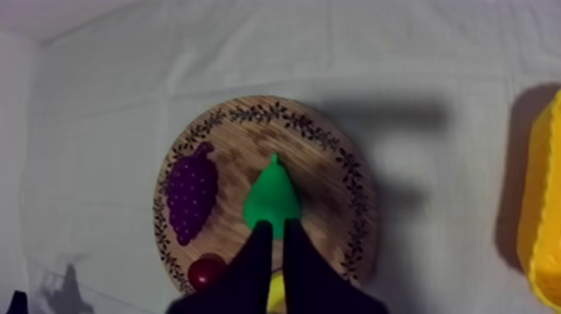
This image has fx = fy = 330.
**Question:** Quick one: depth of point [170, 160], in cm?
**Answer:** It's about 43.0 cm away.

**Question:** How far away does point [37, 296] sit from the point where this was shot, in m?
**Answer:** Roughly 0.563 m from the viewpoint.

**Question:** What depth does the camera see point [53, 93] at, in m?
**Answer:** Point [53, 93] sits about 0.562 m away.

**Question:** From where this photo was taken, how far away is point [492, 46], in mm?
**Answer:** Point [492, 46] sits about 312 mm away.

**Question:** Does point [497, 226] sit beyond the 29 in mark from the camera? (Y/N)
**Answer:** N

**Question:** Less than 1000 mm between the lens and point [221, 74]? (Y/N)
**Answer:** Y

